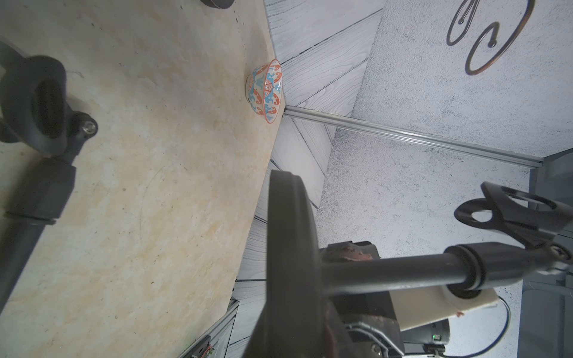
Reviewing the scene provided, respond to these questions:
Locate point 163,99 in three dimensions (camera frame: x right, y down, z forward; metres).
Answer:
(-0.157, -0.103, 0.242)

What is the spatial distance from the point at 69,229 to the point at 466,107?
2.849 feet

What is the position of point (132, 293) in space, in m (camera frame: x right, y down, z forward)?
(-0.212, 0.128, 0.263)

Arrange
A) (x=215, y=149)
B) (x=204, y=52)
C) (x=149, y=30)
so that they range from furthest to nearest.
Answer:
(x=215, y=149) → (x=204, y=52) → (x=149, y=30)

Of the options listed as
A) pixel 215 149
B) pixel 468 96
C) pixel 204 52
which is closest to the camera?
pixel 204 52

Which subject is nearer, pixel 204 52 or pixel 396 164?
pixel 204 52

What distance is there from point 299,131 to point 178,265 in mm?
633

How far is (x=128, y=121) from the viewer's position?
0.208 metres

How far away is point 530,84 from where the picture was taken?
1.586 ft

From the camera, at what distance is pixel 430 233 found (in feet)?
2.391

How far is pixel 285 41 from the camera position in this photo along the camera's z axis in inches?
21.09

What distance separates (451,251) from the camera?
0.152 m

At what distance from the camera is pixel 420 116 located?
680 mm

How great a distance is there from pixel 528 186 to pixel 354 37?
0.821 m

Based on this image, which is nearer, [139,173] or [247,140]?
[139,173]

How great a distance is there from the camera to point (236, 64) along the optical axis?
14.83 inches

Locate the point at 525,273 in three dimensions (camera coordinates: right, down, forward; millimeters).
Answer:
(165, 55, 142)

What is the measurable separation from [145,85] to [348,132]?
2.348 ft

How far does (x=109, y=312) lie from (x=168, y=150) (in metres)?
0.194

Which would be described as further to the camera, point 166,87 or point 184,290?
point 184,290

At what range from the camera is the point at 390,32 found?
45.9 cm

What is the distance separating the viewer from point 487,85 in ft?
1.688

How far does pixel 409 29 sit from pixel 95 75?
559 mm
